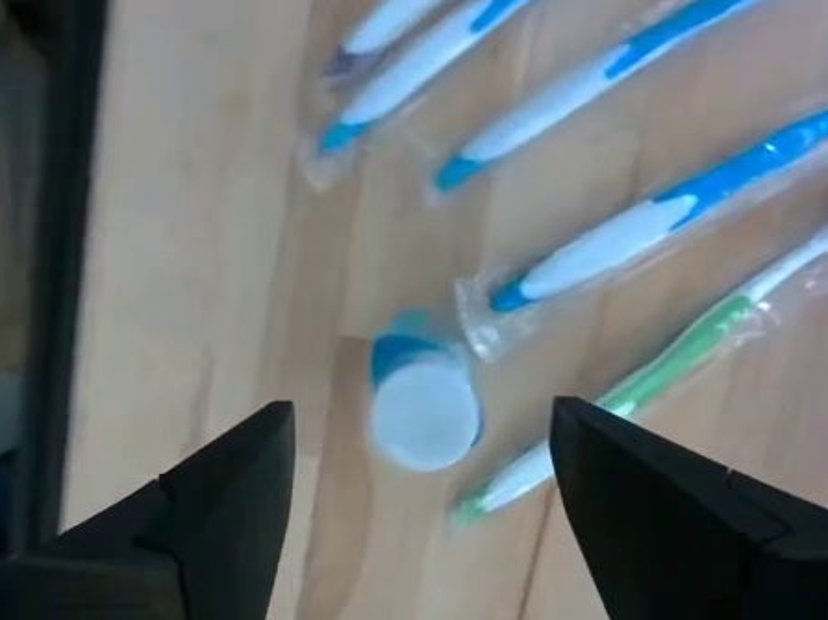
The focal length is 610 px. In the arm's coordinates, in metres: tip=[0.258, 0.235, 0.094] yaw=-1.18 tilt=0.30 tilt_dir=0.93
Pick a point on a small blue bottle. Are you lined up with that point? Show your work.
Small blue bottle: pixel (423, 402)
Going straight down, the gripper lands at: (440, 410)
Error right in the image ≈ -0.004 m
Error up in the image ≈ 0.002 m
Image right, in the arm's axes = (cos(yaw), sin(yaw)) = (cos(-1.18), sin(-1.18)) = (0.381, -0.925)
Image up, in the arm's axes = (-sin(yaw), cos(yaw)) = (0.925, 0.381)
Move = error right × image right + error up × image up = -0.004 × (0.381, -0.925) + 0.002 × (0.925, 0.381) = (0.000, 0.004) m
New position = tip + move = (0.258, 0.235) + (0.000, 0.004) = (0.258, 0.239) m
Distance to move = √(0.000² + 0.004²) = 0.004 m
Lined up (within 0.02 m)? 0.004 < 0.02, so yes
